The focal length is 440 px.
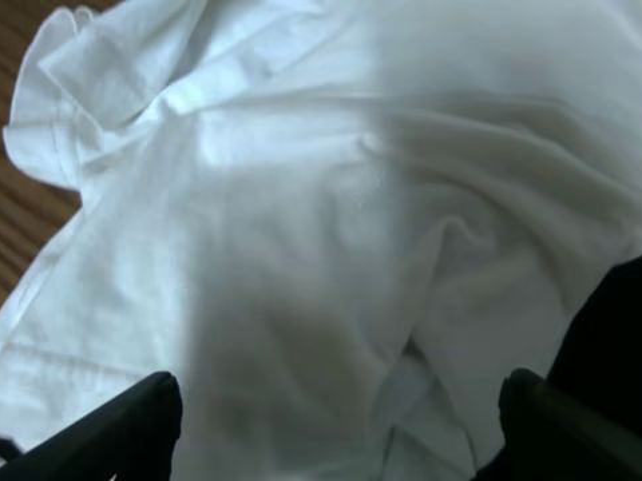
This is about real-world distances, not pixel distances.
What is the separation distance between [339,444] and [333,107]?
11.3 cm

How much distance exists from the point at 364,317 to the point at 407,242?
2.8cm

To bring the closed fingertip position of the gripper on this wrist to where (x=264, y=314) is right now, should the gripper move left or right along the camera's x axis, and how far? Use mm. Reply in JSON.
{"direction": "left", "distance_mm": 20}

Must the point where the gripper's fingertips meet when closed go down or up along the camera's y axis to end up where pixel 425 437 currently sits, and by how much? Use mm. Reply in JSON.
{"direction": "down", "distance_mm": 27}

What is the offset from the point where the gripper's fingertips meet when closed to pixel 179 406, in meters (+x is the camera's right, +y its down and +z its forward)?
(-0.035, 0.003, 0.004)

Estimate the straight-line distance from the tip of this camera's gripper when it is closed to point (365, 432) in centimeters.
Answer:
3.8

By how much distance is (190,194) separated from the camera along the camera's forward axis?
145 millimetres

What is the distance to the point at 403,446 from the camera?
0.438 feet

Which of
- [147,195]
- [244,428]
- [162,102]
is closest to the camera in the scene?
[244,428]

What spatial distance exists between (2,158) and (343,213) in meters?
0.141

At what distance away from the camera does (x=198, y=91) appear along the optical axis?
0.550 ft

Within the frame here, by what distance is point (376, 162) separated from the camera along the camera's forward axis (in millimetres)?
149

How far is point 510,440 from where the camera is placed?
9.0 centimetres

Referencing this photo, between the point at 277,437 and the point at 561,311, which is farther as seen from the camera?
the point at 561,311

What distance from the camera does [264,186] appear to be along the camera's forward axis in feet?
0.477

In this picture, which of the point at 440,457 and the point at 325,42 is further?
the point at 325,42

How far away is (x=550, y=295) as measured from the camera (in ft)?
0.482

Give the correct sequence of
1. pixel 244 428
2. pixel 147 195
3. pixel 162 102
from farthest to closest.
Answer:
pixel 162 102 → pixel 147 195 → pixel 244 428

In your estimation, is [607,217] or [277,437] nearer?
[277,437]

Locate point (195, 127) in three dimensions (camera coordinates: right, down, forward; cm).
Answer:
(-4.4, -4.0, 15.5)

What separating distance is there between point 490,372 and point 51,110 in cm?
17.5

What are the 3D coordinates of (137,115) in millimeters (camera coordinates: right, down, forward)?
(-67, -46, 163)

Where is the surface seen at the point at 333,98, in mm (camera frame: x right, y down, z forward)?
(5, -53, 163)

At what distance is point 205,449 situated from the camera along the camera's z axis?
11.9 cm

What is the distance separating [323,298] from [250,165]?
5.3 centimetres

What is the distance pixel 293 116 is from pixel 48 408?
0.383 ft

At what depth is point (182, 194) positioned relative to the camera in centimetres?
14.5
